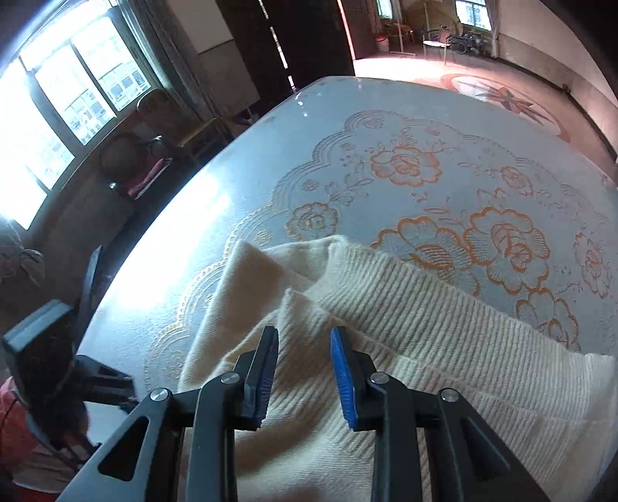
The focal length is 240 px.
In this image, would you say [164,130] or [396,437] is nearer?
[396,437]

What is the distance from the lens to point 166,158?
1450 mm

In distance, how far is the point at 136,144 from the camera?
57.18 inches

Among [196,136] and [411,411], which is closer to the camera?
[411,411]

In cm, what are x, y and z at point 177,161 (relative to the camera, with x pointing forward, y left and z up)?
(153.2, 98.5, 83.9)

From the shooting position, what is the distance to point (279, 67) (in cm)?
219.2

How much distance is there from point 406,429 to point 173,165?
198.9 cm

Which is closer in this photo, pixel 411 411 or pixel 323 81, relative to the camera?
pixel 411 411

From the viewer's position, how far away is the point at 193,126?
1679 mm

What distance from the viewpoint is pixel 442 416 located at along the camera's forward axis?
0.180 feet

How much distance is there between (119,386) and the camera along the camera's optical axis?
0.137 meters

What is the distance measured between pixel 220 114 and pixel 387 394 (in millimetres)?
2425

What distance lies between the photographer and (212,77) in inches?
64.58

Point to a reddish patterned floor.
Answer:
(502, 97)

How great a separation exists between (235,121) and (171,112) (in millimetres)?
640

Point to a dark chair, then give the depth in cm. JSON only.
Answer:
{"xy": [146, 162], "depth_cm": 150.1}

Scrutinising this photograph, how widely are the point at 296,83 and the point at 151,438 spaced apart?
356.4 cm

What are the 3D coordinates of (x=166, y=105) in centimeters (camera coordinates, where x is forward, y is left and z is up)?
(151.6, 125.3, 149.9)

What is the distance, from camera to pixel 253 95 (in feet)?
6.961
